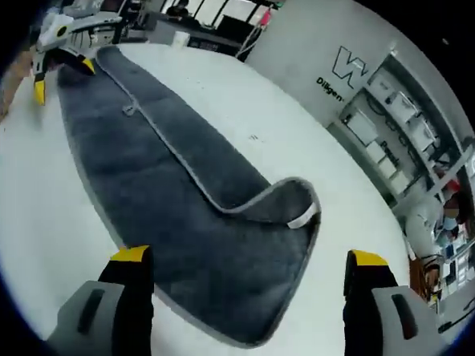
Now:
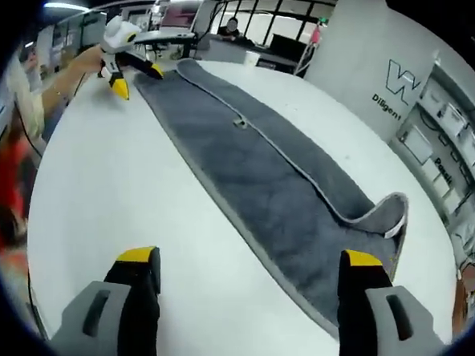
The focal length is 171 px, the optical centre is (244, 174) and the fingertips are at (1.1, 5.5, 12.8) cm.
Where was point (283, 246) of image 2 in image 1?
[141, 239]
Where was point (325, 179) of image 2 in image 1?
[205, 162]
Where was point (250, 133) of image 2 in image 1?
[136, 119]
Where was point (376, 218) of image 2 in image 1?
[269, 207]
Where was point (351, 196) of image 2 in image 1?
[239, 181]
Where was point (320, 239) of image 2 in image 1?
[186, 232]
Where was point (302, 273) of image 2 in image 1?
[162, 272]
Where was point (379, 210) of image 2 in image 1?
[269, 198]
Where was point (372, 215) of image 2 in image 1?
[260, 204]
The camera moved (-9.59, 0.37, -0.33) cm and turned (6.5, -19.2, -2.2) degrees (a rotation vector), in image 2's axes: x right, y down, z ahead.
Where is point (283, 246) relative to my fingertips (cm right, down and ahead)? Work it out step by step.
Match in image 1: (141, 239)
Lens distortion: too large to triangulate
Estimated depth ≈ 15.9 cm
Right of the camera ≈ 4.0 cm
Down from the camera ≈ 7.3 cm
From the fingertips = (right, down, depth) - fingertips = (4.0, 7.3, 15.9) - (1.1, 5.5, 12.8) = (2.9, 1.8, 3.1) cm
Would the fingertips close on that exact spot? no
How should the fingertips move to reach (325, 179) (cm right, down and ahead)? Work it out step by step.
Match in image 1: (205, 162)
Lens distortion: too large to triangulate
Estimated depth ≈ 25.1 cm
Right of the camera ≈ 13.0 cm
Down from the camera ≈ 0.8 cm
From the fingertips = (right, down, depth) - fingertips = (13.0, 0.8, 25.1) - (1.1, 5.5, 12.8) = (11.9, -4.7, 12.3) cm
Would the fingertips close on that exact spot? no
